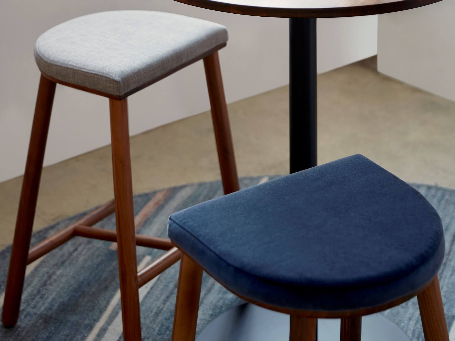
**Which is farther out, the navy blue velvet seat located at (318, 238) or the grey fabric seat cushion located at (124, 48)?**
the grey fabric seat cushion

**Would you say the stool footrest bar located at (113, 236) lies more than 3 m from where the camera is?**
nope

